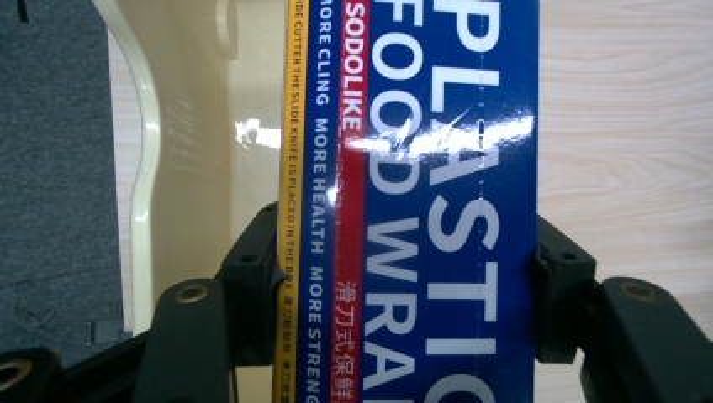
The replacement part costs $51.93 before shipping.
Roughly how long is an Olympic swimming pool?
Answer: About 50 metres
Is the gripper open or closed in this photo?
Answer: The gripper is open, with its jaws apart on either side of a box.
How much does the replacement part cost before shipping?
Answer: $51.93
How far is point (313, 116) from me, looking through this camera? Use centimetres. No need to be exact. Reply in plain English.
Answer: The z-distance from the camera to point (313, 116) is 8 centimeters.
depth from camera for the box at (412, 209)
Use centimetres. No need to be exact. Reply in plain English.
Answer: The box at (412, 209) sits 8 centimeters from the camera.
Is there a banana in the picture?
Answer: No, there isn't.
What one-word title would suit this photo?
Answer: Grasping
